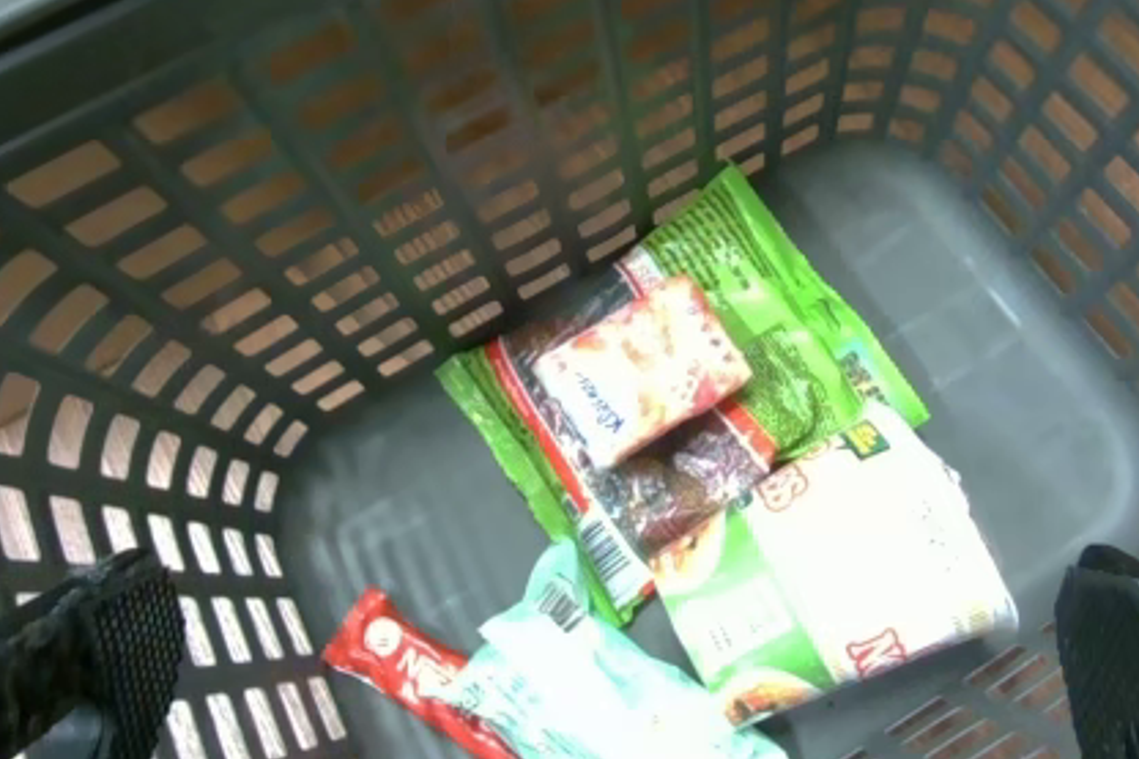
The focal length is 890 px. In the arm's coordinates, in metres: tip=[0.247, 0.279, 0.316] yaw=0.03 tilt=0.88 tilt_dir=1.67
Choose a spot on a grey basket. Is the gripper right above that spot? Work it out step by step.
Grey basket: at (228, 163)
Going straight down, the gripper lands at: (682, 656)
Error right in the image ~ -0.127 m
Error up in the image ~ 0.131 m
Image right, in the arm's axes = (cos(yaw), sin(yaw)) = (cos(0.03), sin(0.03)) = (1.000, 0.030)
Image up, in the arm's axes = (-sin(yaw), cos(yaw)) = (-0.030, 1.000)
Move = error right * image right + error up * image up = -0.127 * (1.000, 0.030) + 0.131 * (-0.030, 1.000) = (-0.131, 0.127) m
Target = tip + move = (0.247, 0.279) + (-0.131, 0.127) = (0.116, 0.406) m
Length of the move = sqrt((-0.131)**2 + 0.127**2) = 0.182 m
Lined up (within 0.02 m)? 0.182 >= 0.02, so no
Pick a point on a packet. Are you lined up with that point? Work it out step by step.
Packet: at (631, 505)
Going straight down, the gripper lands at: (682, 656)
Error right in the image ~ -0.021 m
Error up in the image ~ 0.059 m
Image right, in the arm's axes = (cos(yaw), sin(yaw)) = (cos(0.03), sin(0.03)) = (1.000, 0.030)
Image up, in the arm's axes = (-sin(yaw), cos(yaw)) = (-0.030, 1.000)
Move = error right * image right + error up * image up = -0.021 * (1.000, 0.030) + 0.059 * (-0.030, 1.000) = (-0.023, 0.058) m
Target = tip + move = (0.247, 0.279) + (-0.023, 0.058) = (0.224, 0.337) m
Length of the move = sqrt((-0.023)**2 + 0.058**2) = 0.062 m
Lined up (within 0.02 m)? 0.062 >= 0.02, so no
